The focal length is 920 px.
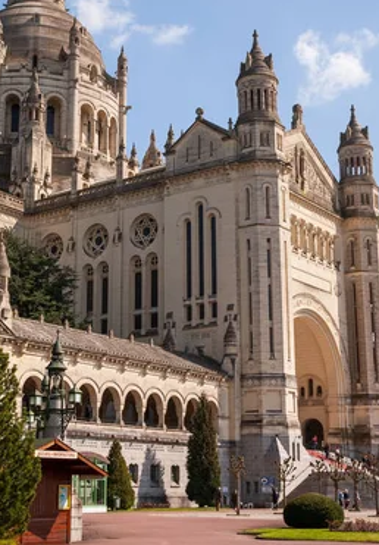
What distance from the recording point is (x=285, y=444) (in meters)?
58.6

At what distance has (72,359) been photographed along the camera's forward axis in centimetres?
4842

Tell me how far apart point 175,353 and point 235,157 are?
1431 centimetres

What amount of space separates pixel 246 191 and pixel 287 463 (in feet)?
62.0

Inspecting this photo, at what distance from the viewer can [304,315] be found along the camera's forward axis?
69.1 metres

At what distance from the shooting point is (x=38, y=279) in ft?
217

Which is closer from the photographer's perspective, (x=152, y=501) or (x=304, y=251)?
(x=152, y=501)

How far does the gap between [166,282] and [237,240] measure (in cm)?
625

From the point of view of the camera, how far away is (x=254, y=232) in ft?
204

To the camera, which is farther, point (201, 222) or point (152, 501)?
point (201, 222)

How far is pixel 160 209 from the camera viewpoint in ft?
221

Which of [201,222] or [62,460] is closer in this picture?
[62,460]

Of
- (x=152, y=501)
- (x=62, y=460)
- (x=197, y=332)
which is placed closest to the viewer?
(x=62, y=460)

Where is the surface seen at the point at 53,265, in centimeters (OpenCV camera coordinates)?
(-1007, -54, 6793)

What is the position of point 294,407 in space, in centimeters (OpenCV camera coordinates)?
(685, 882, 6076)

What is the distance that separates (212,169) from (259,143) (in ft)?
12.2

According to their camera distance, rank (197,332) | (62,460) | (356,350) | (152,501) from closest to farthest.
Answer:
(62,460), (152,501), (197,332), (356,350)

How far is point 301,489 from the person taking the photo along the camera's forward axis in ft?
185

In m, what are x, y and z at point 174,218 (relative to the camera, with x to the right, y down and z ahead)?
(-1.10, -3.89, 65.86)

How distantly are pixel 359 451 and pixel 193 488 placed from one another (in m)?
22.1

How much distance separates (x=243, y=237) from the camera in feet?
206

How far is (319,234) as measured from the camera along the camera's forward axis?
73.1 meters

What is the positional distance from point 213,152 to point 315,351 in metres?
19.2
